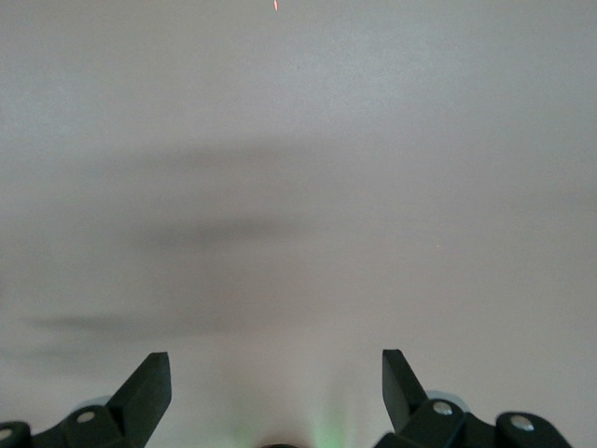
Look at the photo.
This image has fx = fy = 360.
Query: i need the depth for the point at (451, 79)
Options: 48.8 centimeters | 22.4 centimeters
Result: 48.8 centimeters
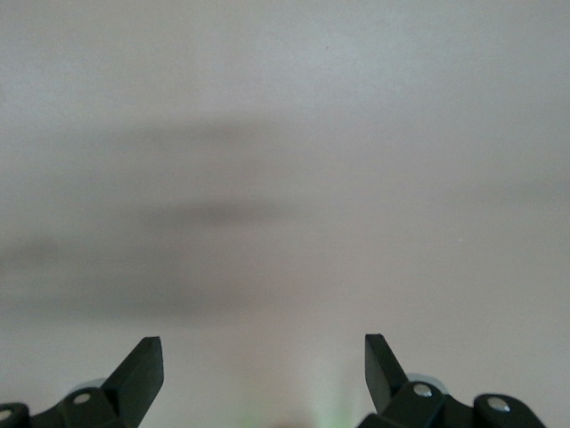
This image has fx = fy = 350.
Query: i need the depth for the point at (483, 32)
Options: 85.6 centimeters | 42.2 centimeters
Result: 42.2 centimeters
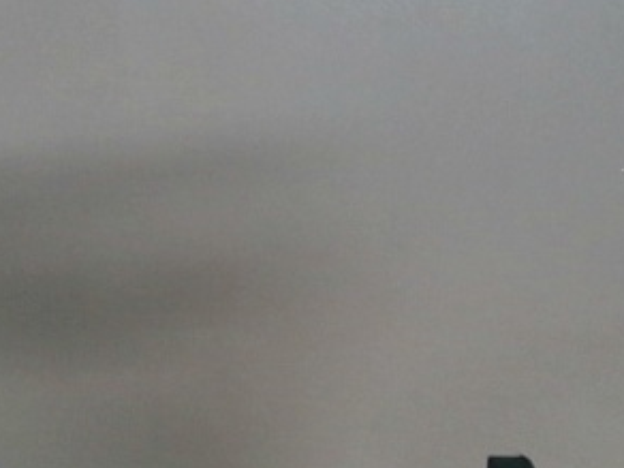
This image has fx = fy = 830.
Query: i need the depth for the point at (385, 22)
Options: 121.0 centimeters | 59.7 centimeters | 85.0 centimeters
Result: 59.7 centimeters
